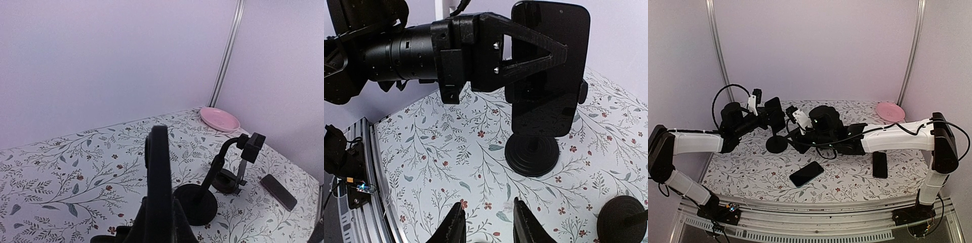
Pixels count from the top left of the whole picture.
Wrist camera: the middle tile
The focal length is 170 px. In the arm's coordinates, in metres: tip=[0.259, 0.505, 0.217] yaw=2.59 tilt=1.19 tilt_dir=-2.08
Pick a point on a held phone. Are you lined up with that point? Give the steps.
Held phone: pixel (546, 104)
Going straight down, the gripper lands at: (503, 235)
Gap right in the picture ~ 0.061 m
Gap up in the picture ~ 0.102 m
Picture right, in the arm's axes = (cos(yaw), sin(yaw)) = (cos(2.59), sin(2.59)) = (-0.852, 0.524)
Picture up, in the arm's axes = (-sin(yaw), cos(yaw)) = (-0.524, -0.852)
Move = gap right * picture right + gap up * picture up = 0.061 * (-0.852, 0.524) + 0.102 * (-0.524, -0.852) = (-0.105, -0.055) m
Goal = tip + move = (0.259, 0.505) + (-0.105, -0.055) = (0.154, 0.450) m
Distance to move = sqrt((-0.105)**2 + (-0.055)**2) = 0.119 m
Lined up (within 0.02 m)? 0.119 >= 0.02, so no
